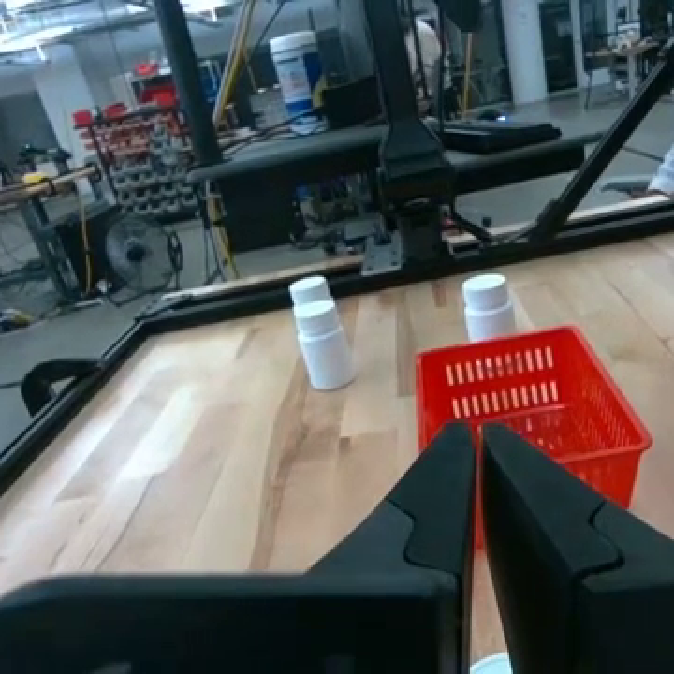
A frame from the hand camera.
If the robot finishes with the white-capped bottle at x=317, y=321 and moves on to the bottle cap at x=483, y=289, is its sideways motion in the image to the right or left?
right
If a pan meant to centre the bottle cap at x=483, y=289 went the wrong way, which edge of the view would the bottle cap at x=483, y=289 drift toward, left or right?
right
